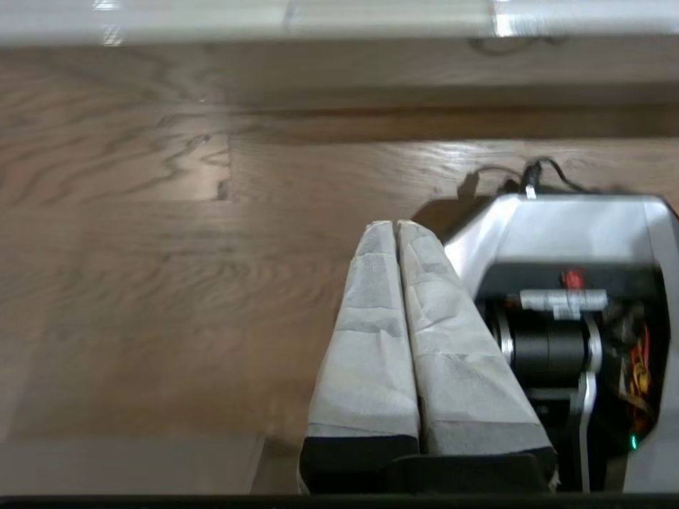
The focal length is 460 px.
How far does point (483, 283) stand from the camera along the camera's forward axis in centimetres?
66.6

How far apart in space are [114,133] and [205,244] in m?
0.268

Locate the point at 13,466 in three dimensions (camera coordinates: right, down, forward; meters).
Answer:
(-0.656, 0.429, 0.933)

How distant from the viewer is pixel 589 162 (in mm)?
871

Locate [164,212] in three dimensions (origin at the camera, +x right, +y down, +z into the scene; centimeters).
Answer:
(-34.2, -8.2, 91.0)

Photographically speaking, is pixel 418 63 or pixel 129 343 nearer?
pixel 418 63

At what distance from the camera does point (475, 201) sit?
88.4cm

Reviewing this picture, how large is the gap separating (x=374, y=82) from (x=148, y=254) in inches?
21.79

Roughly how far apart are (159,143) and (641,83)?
0.914 meters

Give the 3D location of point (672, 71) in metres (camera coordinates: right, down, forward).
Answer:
(0.620, -0.342, 0.835)

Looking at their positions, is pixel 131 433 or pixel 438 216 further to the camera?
pixel 131 433

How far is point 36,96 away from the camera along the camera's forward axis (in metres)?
0.873

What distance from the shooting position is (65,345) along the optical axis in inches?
38.17

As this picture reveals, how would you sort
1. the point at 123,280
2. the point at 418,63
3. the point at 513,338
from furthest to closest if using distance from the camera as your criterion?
1. the point at 123,280
2. the point at 418,63
3. the point at 513,338

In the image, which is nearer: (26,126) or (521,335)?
(521,335)

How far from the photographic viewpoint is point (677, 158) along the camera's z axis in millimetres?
865

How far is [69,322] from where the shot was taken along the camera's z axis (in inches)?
37.78

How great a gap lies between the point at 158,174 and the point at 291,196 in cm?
25.9

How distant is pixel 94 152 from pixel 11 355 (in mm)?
473

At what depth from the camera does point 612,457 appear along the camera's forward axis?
0.734 m

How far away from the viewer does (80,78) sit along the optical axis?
2.833 feet

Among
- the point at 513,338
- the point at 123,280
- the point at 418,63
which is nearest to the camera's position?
the point at 513,338

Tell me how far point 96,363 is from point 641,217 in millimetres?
1039
